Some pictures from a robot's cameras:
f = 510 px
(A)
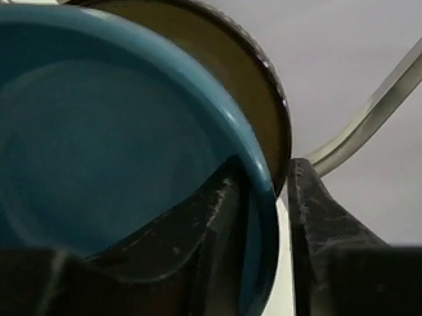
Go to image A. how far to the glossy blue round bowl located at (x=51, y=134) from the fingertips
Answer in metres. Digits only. 0.073
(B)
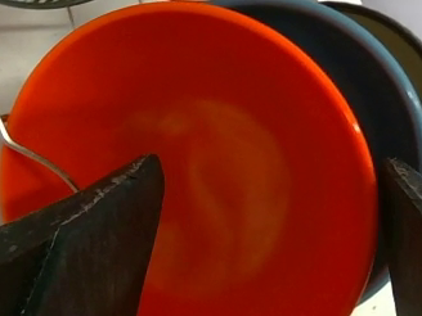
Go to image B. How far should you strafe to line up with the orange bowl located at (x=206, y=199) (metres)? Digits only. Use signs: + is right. -0.020
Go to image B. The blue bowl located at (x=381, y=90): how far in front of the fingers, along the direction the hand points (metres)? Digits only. 0.027
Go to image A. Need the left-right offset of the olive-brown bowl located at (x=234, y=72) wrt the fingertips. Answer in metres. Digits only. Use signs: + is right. -0.013
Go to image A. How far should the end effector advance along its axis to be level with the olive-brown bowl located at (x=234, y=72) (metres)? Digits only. 0.043
